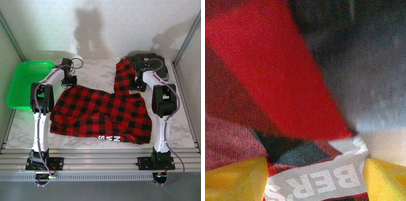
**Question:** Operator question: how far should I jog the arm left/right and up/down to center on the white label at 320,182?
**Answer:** 2 mm to the right and 13 mm down

